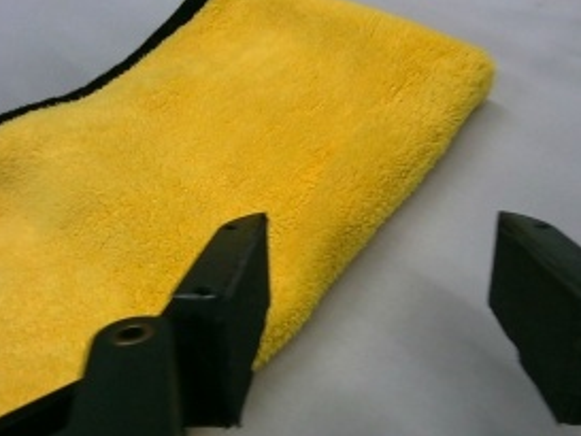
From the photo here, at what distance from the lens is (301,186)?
0.155 meters

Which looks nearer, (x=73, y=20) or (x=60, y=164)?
(x=60, y=164)

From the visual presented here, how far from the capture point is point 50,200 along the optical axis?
0.176m

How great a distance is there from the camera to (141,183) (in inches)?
6.81

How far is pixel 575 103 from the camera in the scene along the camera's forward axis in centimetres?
15.7

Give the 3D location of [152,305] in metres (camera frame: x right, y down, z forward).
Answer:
(-0.040, 0.026, 0.141)

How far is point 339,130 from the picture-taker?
0.533 feet

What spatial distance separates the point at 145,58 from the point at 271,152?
0.296 ft

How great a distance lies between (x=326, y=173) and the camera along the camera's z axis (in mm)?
154

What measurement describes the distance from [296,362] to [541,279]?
0.079 metres

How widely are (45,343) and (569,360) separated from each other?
0.464 ft

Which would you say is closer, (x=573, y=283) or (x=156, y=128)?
(x=573, y=283)

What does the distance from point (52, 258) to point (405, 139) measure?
0.413 feet

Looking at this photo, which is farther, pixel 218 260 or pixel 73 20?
pixel 73 20

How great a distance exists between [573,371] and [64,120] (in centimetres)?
19.6

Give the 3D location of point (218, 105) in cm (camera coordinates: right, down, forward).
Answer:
(-2.8, -4.5, 18.7)

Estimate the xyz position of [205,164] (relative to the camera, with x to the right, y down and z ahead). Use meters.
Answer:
(-0.031, -0.019, 0.173)

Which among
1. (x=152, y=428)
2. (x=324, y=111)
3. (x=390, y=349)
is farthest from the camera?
(x=324, y=111)

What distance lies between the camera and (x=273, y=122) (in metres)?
0.175

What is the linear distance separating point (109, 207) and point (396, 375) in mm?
112

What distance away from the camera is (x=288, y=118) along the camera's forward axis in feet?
0.571

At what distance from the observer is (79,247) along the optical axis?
165 mm

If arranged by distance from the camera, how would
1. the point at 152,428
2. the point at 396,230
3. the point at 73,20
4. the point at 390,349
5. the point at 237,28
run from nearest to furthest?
1. the point at 152,428
2. the point at 390,349
3. the point at 396,230
4. the point at 237,28
5. the point at 73,20
